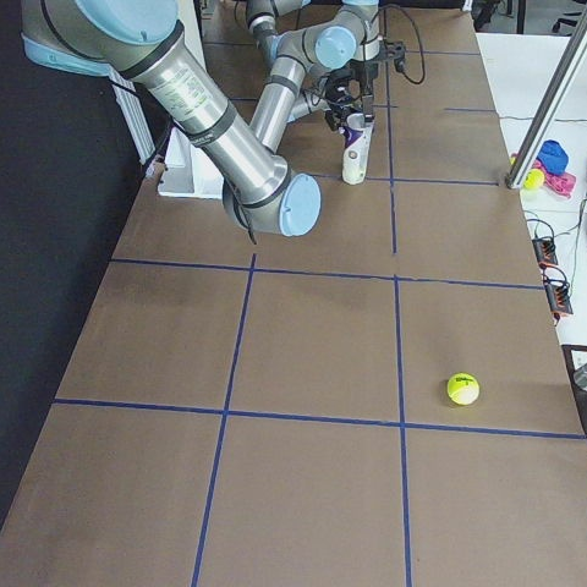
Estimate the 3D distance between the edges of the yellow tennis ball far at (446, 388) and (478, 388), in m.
0.07
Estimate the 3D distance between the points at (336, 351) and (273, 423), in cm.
23.2
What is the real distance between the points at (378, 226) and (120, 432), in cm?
87.1
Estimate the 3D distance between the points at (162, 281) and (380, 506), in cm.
78.0
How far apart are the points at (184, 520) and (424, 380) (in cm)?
59.8
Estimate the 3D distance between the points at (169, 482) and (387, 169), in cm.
111.5
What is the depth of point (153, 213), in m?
1.37
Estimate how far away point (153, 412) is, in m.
1.02
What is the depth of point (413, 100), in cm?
171.2
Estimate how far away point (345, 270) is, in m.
1.25
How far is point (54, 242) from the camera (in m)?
1.13
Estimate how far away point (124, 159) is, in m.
1.48
